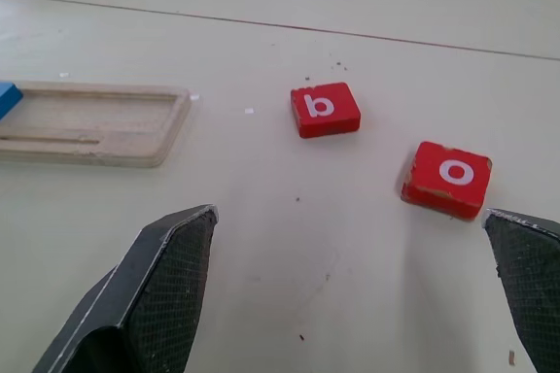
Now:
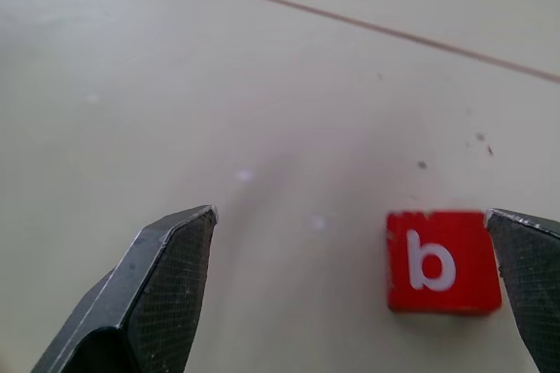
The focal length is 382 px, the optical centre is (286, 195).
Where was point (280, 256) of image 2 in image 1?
[211, 114]
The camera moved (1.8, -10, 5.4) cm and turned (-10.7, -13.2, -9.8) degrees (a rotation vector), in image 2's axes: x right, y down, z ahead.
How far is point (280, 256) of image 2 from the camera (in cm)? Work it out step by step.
Same point in image 1: (211, 114)
Lens distortion: small
With the camera's turn undone = (211, 114) rotated by (10.7, 13.2, 9.8) degrees = (320, 33)
Shift in y = 33 - 256 = -223 px
Pixels from centre = 33 - 195 = -162 px
Depth = (focal length * move down - pixels from centre * move ahead) / shift = (382 * (-10) - (-162) * 5.4) / (-223) = (-3820 - (-874.8)) / (-223) = -2945.2 / (-223) = 13.2 cm
